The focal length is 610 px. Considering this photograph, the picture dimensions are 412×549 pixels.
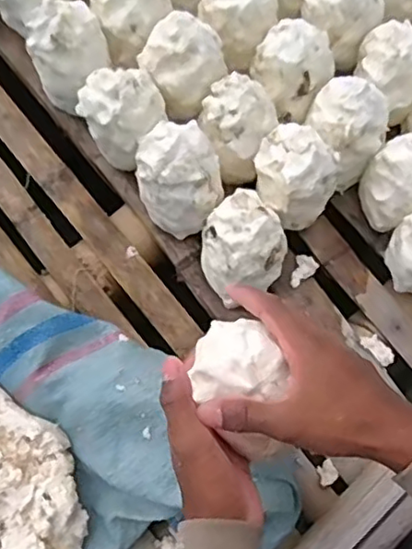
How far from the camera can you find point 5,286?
0.608m

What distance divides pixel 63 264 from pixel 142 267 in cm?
8.9

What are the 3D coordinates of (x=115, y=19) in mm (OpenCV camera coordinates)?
(-94, -260, 688)

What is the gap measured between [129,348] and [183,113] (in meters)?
0.264

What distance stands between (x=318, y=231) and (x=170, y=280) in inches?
7.07

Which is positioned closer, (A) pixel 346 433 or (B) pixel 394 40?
(A) pixel 346 433

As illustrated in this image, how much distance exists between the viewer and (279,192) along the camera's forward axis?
0.637 metres

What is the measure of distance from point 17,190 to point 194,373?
0.380m

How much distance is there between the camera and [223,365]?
0.424m

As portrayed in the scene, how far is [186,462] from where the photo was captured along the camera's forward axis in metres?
0.382

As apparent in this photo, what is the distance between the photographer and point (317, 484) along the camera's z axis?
0.625 meters

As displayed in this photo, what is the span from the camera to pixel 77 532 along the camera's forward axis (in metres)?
0.576

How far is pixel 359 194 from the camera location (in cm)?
70.9

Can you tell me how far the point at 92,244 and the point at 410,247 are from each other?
13.54 inches

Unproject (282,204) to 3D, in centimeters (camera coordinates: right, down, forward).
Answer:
(8.0, -6.7, 64.4)

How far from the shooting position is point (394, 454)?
14.61 inches

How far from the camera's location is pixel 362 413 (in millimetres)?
383

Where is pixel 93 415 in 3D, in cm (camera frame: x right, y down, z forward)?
(-10.9, 14.0, 57.8)

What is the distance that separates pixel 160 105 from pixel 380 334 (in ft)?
1.130
